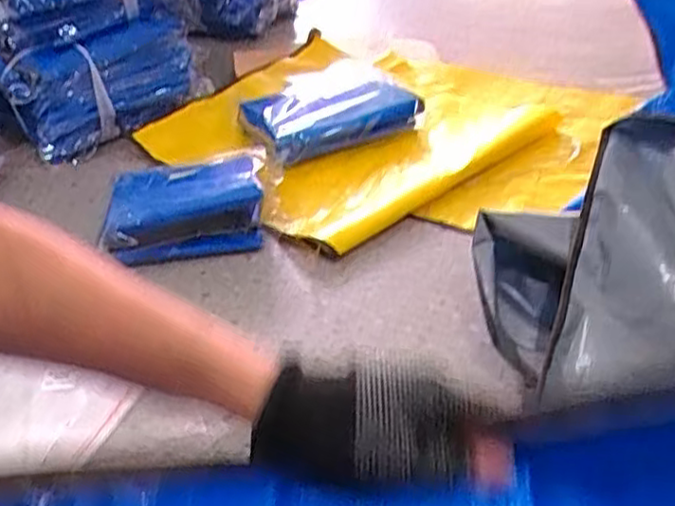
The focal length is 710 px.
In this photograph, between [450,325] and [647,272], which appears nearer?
[647,272]

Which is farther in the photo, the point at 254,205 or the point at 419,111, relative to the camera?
the point at 419,111

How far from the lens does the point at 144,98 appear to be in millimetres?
1297

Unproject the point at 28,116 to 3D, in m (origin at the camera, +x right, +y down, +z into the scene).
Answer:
(-0.535, -0.238, 1.221)

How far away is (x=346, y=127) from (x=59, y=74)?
19.95 inches

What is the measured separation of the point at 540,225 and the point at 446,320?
0.158 meters

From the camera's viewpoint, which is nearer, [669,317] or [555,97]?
[669,317]

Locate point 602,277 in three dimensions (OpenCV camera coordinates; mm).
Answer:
(280, 26, 764)

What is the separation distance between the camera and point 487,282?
843 mm

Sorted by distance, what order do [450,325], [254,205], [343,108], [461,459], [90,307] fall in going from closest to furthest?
[461,459] → [90,307] → [450,325] → [254,205] → [343,108]

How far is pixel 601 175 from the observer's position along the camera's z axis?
76.6 centimetres

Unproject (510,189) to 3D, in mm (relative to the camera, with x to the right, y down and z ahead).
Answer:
(287, -106, 1196)

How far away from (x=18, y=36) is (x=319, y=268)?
66.9cm

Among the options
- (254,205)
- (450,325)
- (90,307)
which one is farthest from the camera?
(254,205)

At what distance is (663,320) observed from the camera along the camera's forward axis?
27.26 inches

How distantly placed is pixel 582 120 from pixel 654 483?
1.038 metres

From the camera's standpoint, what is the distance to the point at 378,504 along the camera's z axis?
13.01 inches

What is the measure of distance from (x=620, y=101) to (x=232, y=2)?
34.43 inches

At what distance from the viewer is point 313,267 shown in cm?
96.8

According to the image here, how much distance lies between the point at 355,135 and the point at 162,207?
0.345m

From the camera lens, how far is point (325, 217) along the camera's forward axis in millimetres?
1058

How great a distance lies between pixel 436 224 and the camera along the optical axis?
104.4cm

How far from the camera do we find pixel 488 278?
2.770ft
